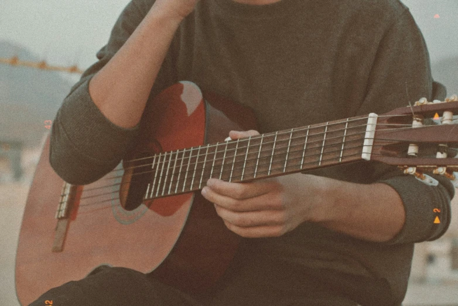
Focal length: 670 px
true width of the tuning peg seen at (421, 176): 13 mm
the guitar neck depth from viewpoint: 1148 mm
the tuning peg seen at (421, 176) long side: 56 mm
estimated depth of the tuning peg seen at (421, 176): 1006 mm
